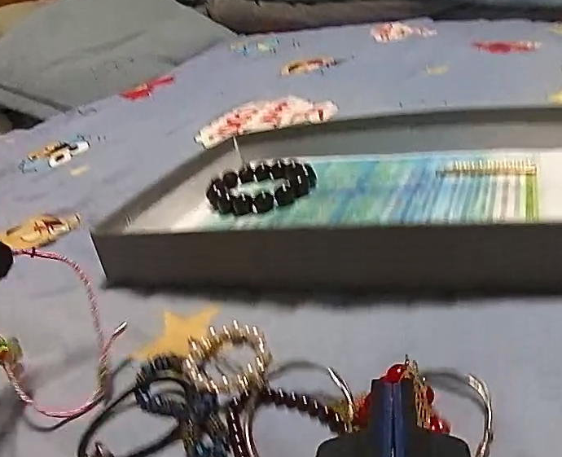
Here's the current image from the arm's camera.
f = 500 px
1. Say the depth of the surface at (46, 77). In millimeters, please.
The camera is 899 mm from the surface at (46, 77).
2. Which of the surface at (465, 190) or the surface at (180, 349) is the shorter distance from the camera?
The surface at (180, 349) sits closer.
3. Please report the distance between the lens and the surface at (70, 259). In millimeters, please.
Somewhere near 349 mm.
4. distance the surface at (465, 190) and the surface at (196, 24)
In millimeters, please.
approx 1192 mm
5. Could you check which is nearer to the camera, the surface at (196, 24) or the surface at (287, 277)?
Going with the surface at (287, 277).
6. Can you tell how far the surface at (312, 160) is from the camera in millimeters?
It's 414 mm away.
